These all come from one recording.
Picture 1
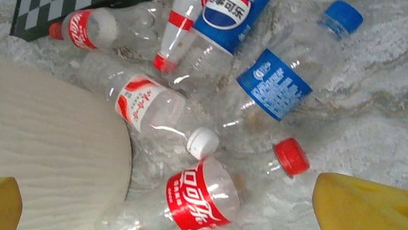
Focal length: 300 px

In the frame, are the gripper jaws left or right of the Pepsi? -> left
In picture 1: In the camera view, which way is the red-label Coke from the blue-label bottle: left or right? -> left
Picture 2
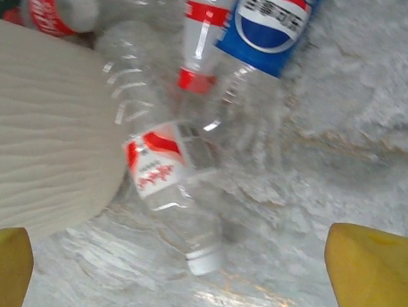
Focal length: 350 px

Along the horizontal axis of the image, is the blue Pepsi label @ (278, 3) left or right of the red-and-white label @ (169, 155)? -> right
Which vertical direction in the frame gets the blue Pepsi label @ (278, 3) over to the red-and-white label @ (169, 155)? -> down
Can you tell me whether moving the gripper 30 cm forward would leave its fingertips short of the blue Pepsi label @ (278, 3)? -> No
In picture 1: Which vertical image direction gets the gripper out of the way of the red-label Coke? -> up
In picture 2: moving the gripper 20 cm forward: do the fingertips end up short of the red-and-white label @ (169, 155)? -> No
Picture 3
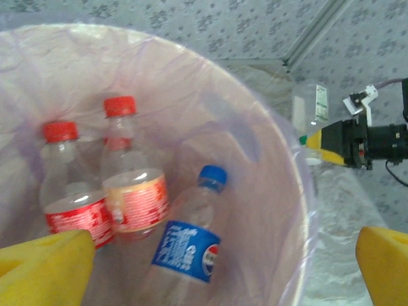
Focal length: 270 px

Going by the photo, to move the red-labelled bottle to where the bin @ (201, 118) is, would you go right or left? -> right
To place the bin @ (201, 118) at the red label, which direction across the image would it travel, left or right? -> left
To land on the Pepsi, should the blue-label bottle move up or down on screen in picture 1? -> up
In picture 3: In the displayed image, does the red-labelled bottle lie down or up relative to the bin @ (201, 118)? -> down
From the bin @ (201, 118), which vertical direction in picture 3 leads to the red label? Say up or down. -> down
